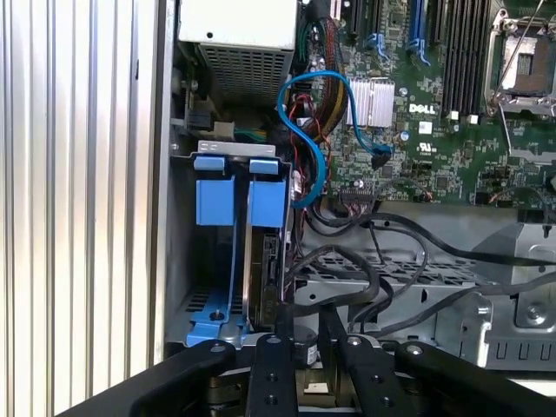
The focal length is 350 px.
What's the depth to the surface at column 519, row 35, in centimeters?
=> Roughly 33.5 cm
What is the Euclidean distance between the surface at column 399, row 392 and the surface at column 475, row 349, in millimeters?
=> Roughly 175 mm
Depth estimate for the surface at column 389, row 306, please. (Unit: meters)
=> Roughly 0.270 m
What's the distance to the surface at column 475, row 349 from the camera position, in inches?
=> Roughly 8.6 in
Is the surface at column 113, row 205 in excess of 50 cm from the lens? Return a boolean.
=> False
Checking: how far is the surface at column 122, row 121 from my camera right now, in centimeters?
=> Roughly 33.5 cm
